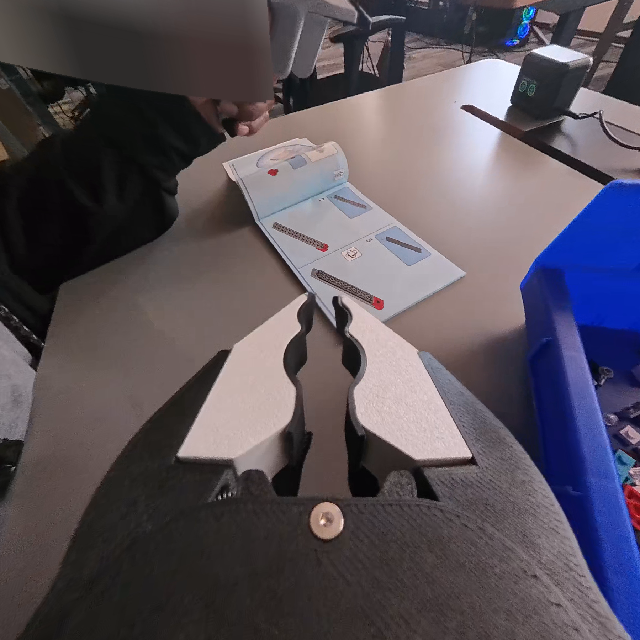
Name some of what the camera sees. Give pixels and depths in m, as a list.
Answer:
- bin wall (562,389): 0.140 m

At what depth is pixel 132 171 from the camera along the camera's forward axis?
1.016 feet

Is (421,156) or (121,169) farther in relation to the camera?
(421,156)

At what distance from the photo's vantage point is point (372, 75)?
1.438 meters

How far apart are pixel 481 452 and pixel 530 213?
0.318 meters

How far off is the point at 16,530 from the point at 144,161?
1.055ft

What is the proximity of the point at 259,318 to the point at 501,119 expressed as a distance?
452 millimetres

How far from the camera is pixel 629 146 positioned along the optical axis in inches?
12.06

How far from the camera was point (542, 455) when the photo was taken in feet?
0.470

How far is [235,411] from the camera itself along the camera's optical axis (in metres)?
0.075

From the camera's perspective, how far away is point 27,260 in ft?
0.991

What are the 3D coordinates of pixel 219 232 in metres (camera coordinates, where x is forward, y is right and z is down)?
(0.340, -0.117, -0.101)

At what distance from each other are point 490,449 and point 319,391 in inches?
5.95

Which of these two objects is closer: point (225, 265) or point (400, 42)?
point (225, 265)

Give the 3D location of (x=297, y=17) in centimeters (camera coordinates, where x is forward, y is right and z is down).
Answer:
(21.6, -1.6, -22.3)

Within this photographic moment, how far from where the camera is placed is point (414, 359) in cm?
9.3

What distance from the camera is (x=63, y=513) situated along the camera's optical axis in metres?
0.185

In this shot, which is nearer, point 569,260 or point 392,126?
point 569,260
